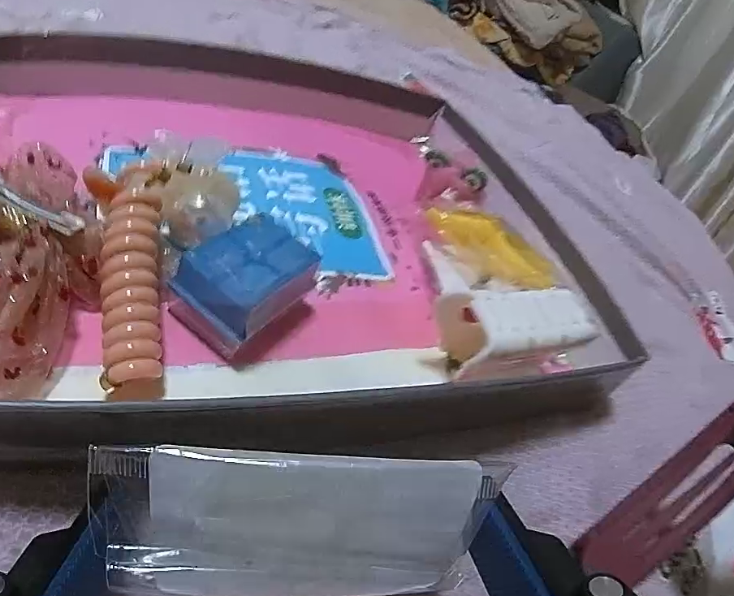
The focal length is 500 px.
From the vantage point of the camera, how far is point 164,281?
0.149 metres

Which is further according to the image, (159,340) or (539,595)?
(159,340)

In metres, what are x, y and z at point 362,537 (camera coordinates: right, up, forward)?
(0.000, -0.050, 0.096)

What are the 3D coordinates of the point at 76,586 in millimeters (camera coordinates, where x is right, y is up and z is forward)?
(-51, -51, 67)

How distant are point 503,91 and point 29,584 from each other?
684 mm

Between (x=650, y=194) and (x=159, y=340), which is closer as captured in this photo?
(x=159, y=340)

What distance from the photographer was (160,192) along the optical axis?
0.510ft

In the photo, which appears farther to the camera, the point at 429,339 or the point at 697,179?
the point at 697,179

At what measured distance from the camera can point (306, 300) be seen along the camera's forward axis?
0.614 ft

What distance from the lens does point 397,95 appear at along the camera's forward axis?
12.74 inches

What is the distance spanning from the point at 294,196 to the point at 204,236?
0.074 m

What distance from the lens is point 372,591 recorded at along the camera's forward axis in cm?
9.9

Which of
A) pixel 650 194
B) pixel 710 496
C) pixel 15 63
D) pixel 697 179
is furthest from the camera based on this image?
pixel 697 179

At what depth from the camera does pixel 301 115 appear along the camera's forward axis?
0.303 metres

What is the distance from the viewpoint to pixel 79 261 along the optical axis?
0.132m

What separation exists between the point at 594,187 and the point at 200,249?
1.455 feet

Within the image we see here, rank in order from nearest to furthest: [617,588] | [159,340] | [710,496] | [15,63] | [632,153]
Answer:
[617,588], [159,340], [710,496], [15,63], [632,153]

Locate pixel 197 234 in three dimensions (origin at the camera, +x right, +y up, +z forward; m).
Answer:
(-0.056, 0.022, 0.162)

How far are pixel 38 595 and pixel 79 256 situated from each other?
10.2cm

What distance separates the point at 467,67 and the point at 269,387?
61.1cm

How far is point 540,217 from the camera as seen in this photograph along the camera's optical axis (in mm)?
275

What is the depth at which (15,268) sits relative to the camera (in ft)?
0.358

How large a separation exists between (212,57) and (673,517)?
31.7 centimetres
